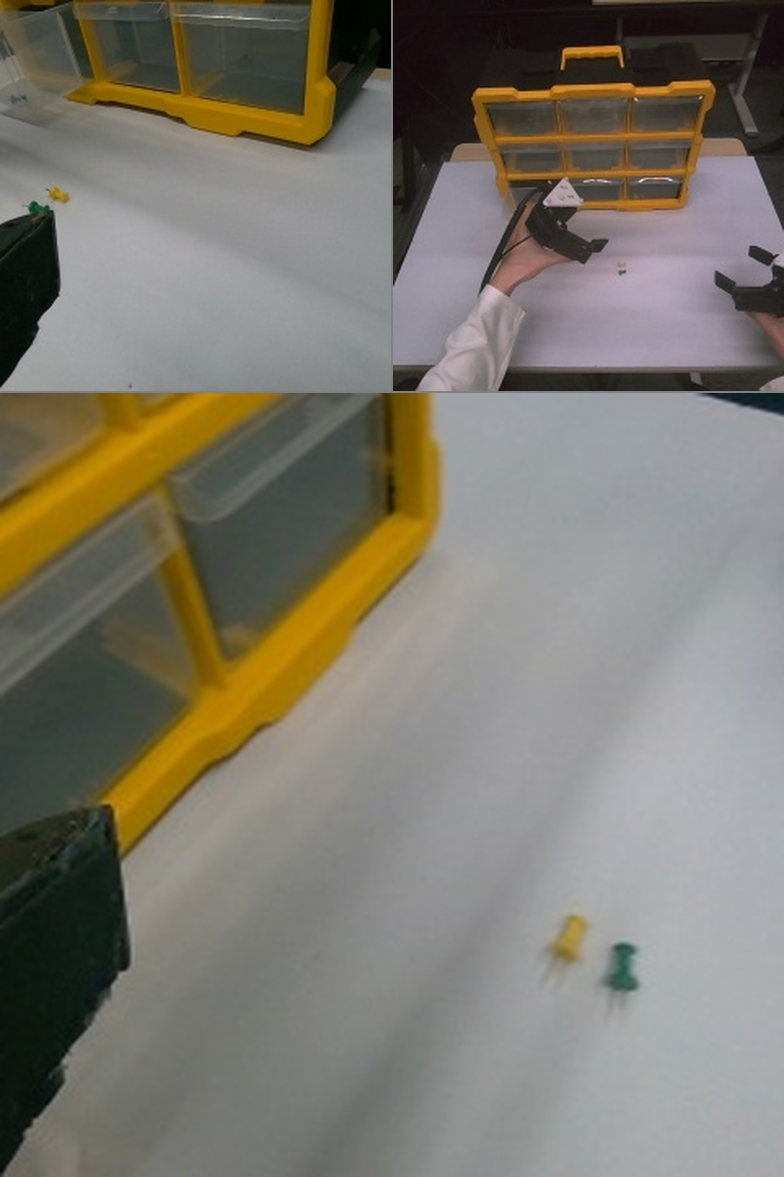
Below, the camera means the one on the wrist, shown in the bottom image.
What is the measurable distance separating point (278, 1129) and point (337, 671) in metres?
0.172

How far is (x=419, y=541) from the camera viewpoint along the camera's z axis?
309 mm

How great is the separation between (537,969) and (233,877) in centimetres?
10.3

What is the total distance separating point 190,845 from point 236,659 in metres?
0.069

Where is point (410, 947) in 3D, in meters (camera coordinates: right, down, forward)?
(0.006, 0.050, 0.220)

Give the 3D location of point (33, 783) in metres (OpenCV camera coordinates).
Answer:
(-0.102, 0.000, 0.203)

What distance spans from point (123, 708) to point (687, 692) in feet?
0.681

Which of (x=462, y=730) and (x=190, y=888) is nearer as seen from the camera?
(x=190, y=888)

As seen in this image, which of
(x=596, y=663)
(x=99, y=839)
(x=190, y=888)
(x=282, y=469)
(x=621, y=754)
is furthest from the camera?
(x=596, y=663)

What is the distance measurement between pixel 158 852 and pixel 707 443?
35.2cm

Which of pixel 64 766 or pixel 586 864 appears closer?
pixel 64 766

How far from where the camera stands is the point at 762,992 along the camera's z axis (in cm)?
20.6

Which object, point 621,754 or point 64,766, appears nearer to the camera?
point 64,766

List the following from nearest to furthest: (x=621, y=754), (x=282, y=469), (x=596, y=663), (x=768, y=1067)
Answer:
(x=768, y=1067)
(x=282, y=469)
(x=621, y=754)
(x=596, y=663)

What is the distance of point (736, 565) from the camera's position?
31.9 cm

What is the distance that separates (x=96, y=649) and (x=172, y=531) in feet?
0.130

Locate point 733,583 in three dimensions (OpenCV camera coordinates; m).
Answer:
(0.152, -0.090, 0.311)

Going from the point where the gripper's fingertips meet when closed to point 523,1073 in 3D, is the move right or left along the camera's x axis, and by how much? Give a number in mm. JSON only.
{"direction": "right", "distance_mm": 24}

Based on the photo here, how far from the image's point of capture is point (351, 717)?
0.906 ft

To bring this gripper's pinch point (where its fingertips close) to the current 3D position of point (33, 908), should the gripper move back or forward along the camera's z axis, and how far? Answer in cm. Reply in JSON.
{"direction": "back", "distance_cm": 4.3}

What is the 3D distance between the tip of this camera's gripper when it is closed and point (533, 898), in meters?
0.124

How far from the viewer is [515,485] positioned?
0.362 m

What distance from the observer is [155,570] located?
8.13 inches

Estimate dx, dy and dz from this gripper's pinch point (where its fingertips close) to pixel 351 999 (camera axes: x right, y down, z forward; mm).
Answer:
(-25, 57, 99)

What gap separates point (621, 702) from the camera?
27.4 centimetres

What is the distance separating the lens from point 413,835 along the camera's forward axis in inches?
9.59

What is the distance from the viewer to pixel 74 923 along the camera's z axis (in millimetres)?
75
